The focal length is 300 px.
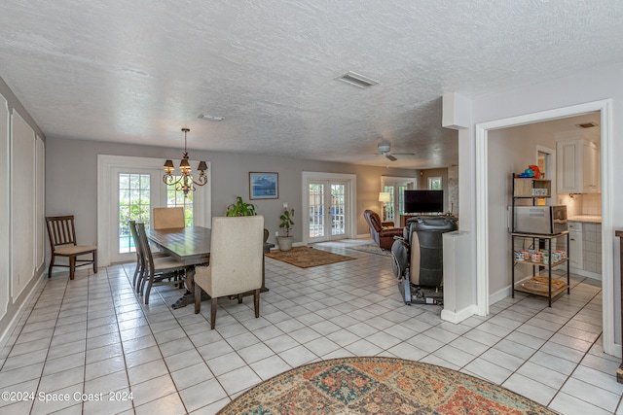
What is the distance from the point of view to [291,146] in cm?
593

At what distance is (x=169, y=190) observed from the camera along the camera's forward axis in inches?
236

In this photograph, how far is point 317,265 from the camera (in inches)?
216

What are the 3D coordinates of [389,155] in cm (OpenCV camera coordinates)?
(147, -97, 571)

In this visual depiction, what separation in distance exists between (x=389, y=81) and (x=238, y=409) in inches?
106

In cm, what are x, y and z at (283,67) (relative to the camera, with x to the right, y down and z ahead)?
(-22, -110, 240)

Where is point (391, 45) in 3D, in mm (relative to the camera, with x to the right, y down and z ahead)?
(538, -1089, 2043)

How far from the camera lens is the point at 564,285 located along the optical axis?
364 cm

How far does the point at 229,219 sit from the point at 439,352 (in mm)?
2093

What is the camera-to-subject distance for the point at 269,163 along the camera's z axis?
729 cm

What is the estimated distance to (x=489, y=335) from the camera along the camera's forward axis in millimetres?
2656

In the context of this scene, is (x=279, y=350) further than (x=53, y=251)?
No

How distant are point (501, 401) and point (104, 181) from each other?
20.1ft

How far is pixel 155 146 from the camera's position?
18.9 ft

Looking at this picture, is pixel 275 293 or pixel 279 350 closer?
pixel 279 350

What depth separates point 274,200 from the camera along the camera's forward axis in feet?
24.4

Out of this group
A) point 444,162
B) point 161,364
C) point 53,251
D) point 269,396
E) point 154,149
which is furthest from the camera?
point 444,162

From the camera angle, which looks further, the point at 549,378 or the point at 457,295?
the point at 457,295

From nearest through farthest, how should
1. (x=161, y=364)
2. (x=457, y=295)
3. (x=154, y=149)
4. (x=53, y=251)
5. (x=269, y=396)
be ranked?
1. (x=269, y=396)
2. (x=161, y=364)
3. (x=457, y=295)
4. (x=53, y=251)
5. (x=154, y=149)

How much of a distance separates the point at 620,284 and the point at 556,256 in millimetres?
1455

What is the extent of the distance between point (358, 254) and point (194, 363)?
475cm

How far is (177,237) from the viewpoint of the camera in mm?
3994

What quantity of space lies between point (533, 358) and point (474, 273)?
0.99m
